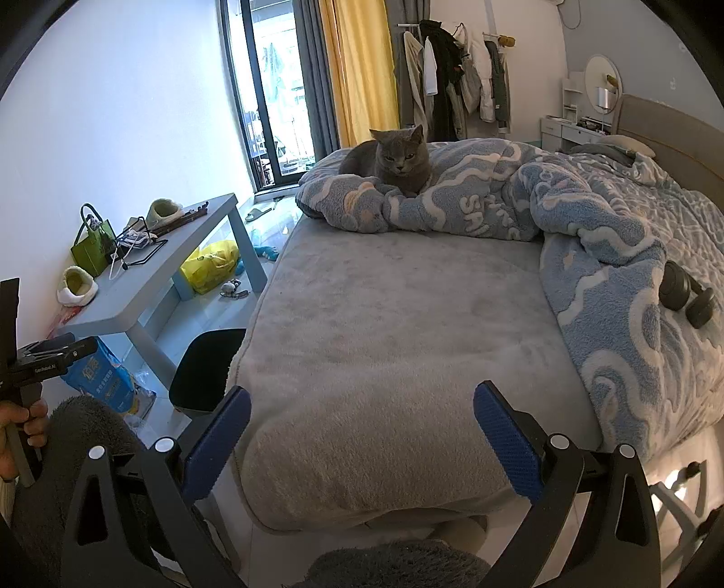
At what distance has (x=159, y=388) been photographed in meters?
0.826

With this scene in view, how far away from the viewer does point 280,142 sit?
2156 millimetres

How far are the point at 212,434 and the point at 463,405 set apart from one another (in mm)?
220

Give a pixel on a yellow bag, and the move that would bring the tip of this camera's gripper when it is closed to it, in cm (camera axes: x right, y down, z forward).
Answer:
(211, 265), offset (-75.9, -23.7, 111.8)

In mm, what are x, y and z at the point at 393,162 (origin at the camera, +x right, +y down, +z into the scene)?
(63, -280, 492)

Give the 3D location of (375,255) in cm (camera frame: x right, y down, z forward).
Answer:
(2.3, -8.1, 45.5)

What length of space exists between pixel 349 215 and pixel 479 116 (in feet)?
6.839

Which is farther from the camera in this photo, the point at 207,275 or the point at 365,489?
the point at 207,275

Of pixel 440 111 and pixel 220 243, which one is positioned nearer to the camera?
pixel 220 243

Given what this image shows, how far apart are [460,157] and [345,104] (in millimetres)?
1665

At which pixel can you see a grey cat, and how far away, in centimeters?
(389, 158), 49.3 centimeters

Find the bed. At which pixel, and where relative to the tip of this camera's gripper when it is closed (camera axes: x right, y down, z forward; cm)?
(385, 339), offset (2.5, 0.2, 17.2)

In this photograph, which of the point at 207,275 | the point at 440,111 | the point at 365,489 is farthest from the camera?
the point at 440,111

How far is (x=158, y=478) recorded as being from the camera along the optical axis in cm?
4.8

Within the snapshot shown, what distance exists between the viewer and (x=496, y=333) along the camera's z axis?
0.299 metres

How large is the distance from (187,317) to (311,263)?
3.339 ft

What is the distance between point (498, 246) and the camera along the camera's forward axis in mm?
467

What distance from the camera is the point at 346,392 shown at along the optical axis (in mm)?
258

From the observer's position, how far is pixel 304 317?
1.131 feet

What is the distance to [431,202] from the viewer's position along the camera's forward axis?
1.554 ft
